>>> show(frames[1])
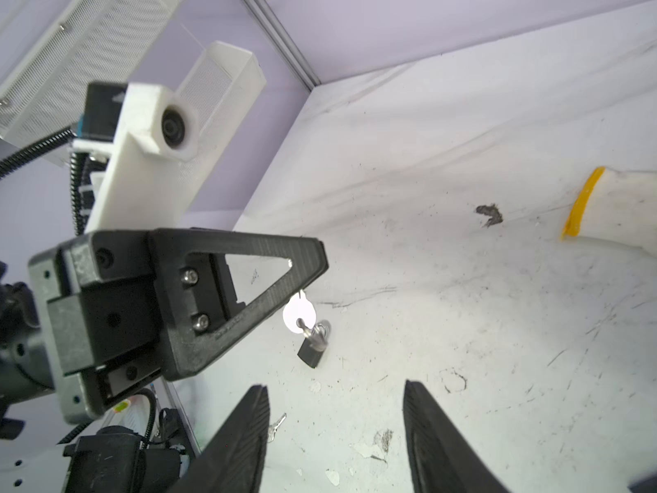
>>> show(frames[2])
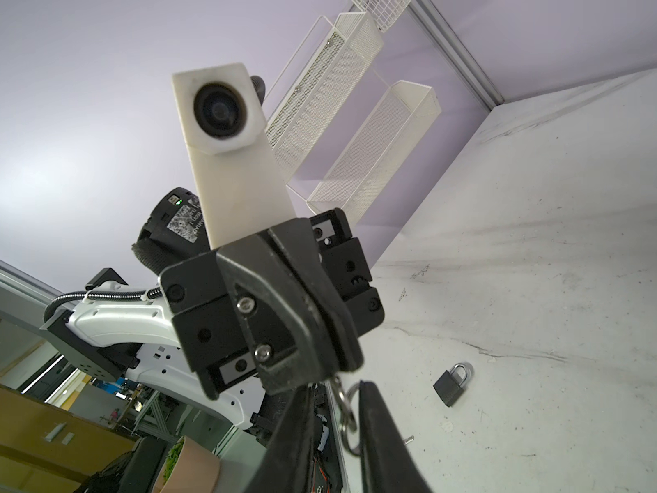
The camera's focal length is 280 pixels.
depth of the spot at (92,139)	57.8 cm.
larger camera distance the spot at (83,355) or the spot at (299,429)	The spot at (83,355).
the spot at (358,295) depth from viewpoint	15.2 cm.
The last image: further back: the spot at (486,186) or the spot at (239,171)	The spot at (486,186).
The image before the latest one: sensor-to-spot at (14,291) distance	15.4 cm.
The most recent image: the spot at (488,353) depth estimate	34.9 cm.
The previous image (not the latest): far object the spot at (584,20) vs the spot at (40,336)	The spot at (584,20).
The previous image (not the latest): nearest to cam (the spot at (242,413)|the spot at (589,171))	The spot at (242,413).
